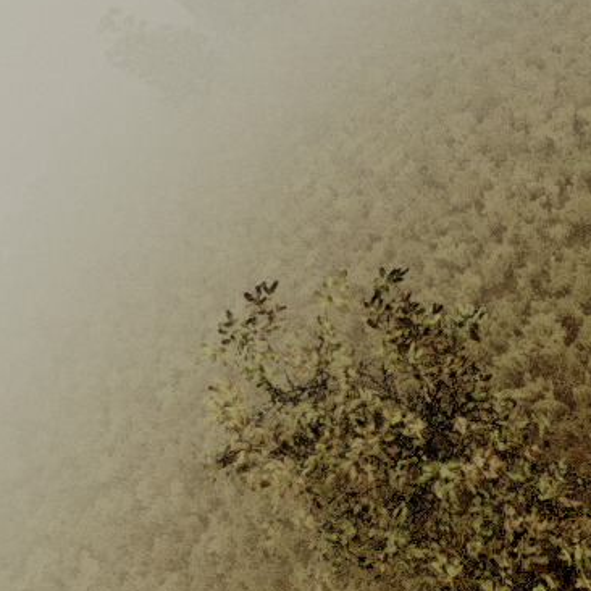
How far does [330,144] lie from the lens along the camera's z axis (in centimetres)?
1612

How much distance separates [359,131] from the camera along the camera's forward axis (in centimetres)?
1491

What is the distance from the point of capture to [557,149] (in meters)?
9.84

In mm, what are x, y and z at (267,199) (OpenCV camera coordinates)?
(-800, -3040, 16442)

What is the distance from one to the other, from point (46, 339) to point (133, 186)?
922 cm

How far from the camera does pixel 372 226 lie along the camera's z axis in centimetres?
1187

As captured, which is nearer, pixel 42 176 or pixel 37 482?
pixel 37 482

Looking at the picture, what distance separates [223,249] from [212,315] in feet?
8.42

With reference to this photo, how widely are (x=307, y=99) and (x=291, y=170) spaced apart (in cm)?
452

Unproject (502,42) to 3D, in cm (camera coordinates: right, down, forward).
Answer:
(553, -672, 1304)

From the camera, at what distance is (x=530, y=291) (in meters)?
8.20

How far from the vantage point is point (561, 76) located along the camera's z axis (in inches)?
432

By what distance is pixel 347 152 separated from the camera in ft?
48.7

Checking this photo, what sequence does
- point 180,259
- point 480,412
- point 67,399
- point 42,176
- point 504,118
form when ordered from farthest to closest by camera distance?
point 42,176 → point 180,259 → point 67,399 → point 504,118 → point 480,412

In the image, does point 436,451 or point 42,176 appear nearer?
point 436,451

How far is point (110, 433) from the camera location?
1396 cm

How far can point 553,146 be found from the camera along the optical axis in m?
10.2

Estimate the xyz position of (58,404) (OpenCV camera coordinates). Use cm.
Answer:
(-719, 335, 1711)

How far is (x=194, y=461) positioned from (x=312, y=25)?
848 inches

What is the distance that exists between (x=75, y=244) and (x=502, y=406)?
2449cm

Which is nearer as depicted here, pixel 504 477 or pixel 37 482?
pixel 504 477

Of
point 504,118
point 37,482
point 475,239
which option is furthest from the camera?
point 37,482
